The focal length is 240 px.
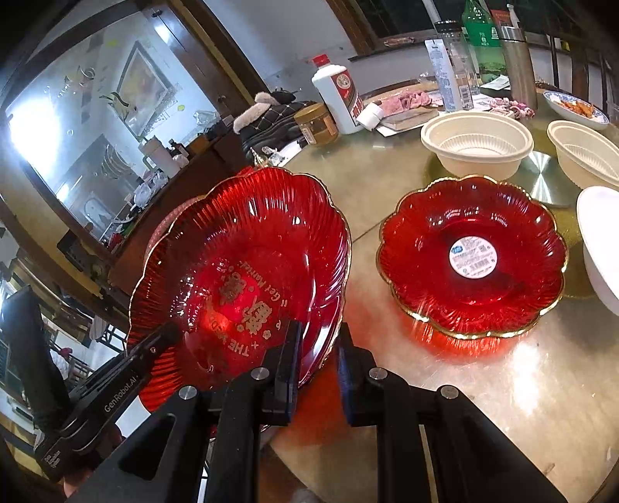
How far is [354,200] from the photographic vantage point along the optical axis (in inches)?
13.27

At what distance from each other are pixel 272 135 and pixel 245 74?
1.245 metres

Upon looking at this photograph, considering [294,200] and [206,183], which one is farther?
[206,183]

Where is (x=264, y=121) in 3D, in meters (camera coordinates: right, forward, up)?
(-0.142, 0.559, 0.398)

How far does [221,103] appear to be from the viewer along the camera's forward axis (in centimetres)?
127.5

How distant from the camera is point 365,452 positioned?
0.479ft

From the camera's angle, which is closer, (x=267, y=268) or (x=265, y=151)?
(x=267, y=268)

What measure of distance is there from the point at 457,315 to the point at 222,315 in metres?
0.180

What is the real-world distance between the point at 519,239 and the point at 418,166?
0.723 feet

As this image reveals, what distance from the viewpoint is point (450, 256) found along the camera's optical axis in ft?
0.587

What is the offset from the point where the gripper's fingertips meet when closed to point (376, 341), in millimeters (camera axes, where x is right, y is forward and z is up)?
(54, 75, -32)

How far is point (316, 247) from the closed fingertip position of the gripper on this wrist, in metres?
0.056

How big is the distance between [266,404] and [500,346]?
0.186 meters

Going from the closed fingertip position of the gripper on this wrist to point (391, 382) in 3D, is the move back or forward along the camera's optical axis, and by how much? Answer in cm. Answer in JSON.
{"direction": "back", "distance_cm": 5.7}

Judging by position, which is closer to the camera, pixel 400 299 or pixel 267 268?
pixel 400 299

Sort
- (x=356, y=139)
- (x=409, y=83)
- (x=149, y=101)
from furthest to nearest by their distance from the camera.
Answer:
(x=149, y=101) > (x=409, y=83) > (x=356, y=139)

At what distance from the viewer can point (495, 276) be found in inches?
5.85

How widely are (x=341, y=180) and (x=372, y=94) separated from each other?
1.867 ft

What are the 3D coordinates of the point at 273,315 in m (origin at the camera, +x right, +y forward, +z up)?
(-0.031, 0.167, -0.035)

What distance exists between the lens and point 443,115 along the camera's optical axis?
0.246m

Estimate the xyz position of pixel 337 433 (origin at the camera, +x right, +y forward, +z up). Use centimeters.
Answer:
(1.8, 16.6, -14.2)

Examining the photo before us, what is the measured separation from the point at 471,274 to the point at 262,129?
620mm

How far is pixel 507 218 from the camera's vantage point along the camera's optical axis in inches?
6.13

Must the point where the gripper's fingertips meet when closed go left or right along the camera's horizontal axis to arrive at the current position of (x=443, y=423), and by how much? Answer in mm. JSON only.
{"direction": "right", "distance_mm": 38}

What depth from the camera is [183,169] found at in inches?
41.14

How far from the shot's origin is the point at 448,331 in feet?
0.401

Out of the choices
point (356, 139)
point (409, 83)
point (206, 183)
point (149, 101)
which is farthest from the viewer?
point (149, 101)
